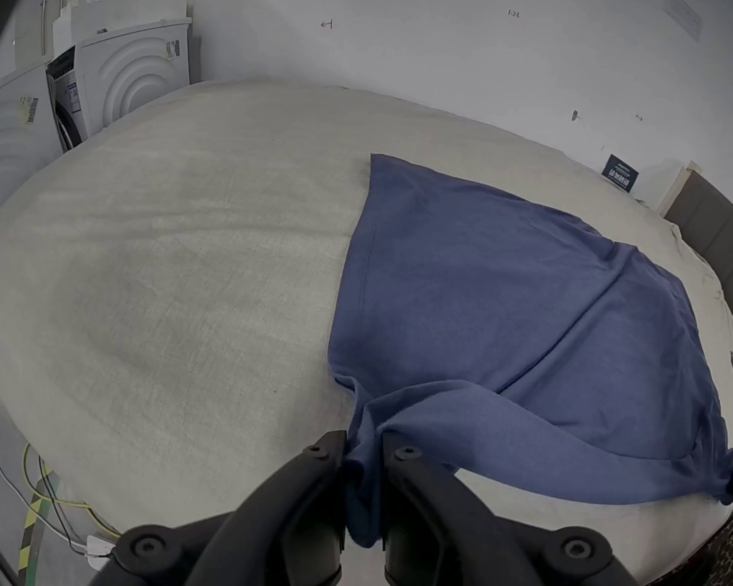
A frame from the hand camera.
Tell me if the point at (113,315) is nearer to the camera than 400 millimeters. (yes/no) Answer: yes
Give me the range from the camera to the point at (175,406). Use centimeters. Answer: ~14.0 centimeters
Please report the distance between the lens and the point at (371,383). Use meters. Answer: ~0.172 meters
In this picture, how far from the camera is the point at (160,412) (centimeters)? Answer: ~13.5 centimeters
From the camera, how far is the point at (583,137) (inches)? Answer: ~31.1 inches
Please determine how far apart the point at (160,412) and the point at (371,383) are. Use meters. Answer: ~0.137 meters
